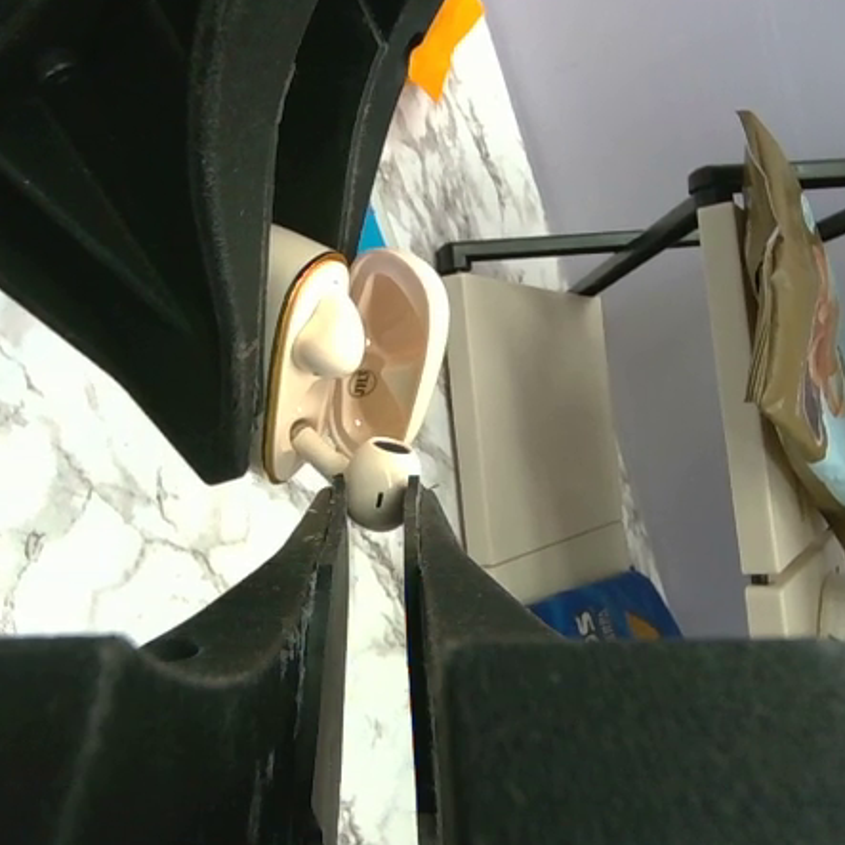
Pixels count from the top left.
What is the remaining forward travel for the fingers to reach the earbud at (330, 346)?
Approximately 14 millimetres
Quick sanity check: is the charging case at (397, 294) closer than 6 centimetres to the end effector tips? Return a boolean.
True
